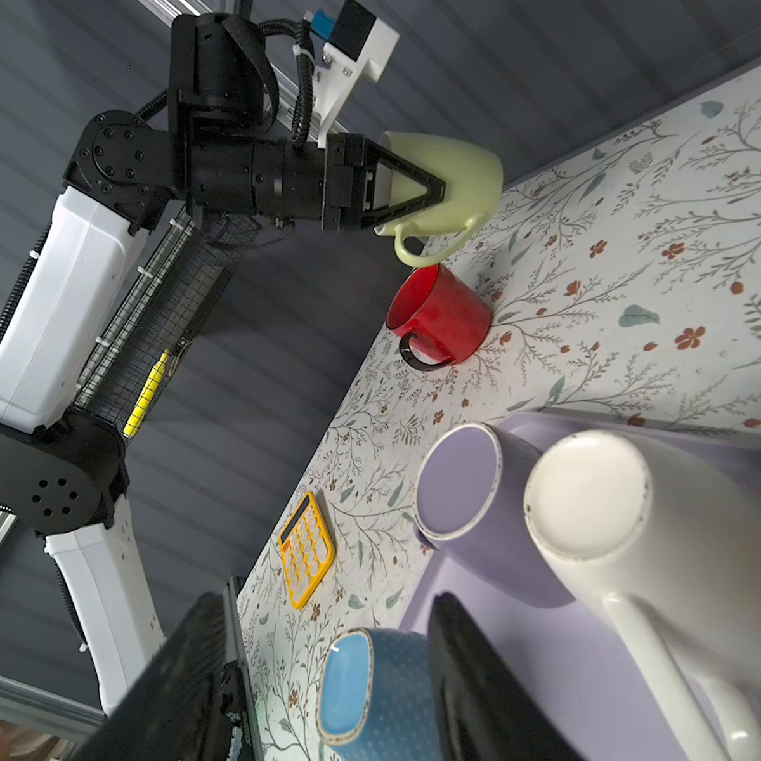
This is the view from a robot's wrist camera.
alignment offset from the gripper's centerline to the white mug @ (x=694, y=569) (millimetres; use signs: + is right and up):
127, -34
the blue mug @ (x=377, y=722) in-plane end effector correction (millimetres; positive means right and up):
25, -146
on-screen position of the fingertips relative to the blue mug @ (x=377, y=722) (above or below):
above
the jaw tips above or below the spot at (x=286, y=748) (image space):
above
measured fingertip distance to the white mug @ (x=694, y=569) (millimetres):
137
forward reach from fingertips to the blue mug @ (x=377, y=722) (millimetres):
50
